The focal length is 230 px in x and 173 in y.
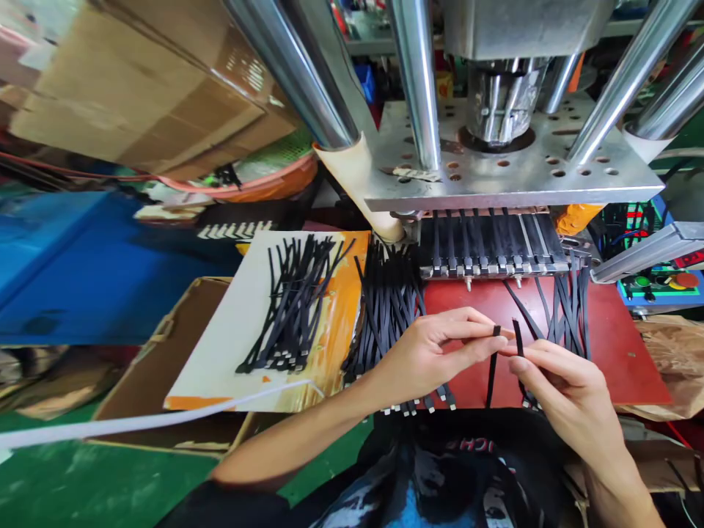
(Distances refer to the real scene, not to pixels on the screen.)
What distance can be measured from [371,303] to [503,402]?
0.27 meters

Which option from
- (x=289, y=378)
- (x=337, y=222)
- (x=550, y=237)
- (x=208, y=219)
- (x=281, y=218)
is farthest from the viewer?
(x=337, y=222)

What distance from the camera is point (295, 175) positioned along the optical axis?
668 mm

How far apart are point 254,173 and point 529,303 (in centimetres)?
72.0

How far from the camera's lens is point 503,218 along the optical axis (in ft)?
0.98

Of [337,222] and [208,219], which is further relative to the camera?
[337,222]

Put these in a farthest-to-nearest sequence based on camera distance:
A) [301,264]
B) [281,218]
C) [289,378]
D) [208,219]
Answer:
[208,219]
[281,218]
[301,264]
[289,378]

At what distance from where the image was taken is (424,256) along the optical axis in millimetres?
321

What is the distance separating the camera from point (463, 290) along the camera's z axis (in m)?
0.36

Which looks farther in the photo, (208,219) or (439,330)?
(208,219)

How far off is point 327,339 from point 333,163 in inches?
13.13

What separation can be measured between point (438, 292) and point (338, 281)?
18.6 cm

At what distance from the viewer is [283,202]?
721 mm

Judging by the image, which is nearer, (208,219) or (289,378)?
(289,378)

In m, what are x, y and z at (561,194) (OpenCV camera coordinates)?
(0.181, -0.085, 0.155)

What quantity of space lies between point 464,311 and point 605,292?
1.010 feet

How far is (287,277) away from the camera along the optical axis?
495 millimetres

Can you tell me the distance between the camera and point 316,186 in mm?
754

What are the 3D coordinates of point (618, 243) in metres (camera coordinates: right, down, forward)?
(0.535, -0.059, 0.315)

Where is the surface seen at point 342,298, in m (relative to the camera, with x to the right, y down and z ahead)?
(-0.014, 0.079, 0.438)

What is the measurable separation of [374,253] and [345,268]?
2.59 inches

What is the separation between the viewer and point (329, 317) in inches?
16.82

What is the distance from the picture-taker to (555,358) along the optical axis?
155 millimetres
